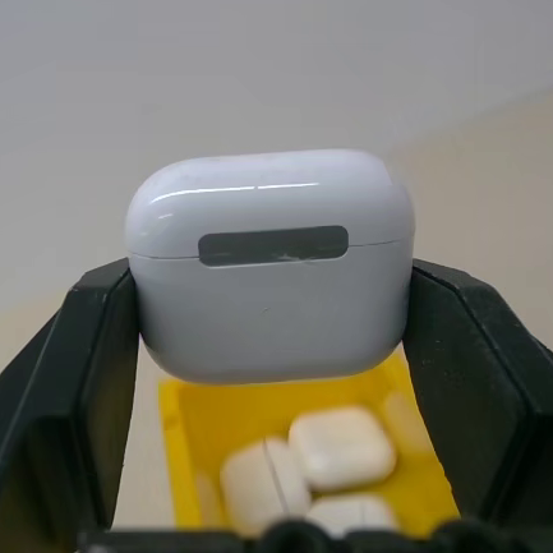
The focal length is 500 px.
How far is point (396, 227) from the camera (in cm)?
8.3
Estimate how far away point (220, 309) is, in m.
0.087
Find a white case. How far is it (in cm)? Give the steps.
Position in the image: (272, 259)
Edge pixels: (135, 277), (410, 257)
Apparent size = √((410 − 135)² + (277 − 257)²) = 276 px
True size ≈ 4.7 cm
Depth = focal length × true size ÷ apparent size = 500 × 4.7 ÷ 276 = 8.5 cm
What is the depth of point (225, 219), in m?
0.082
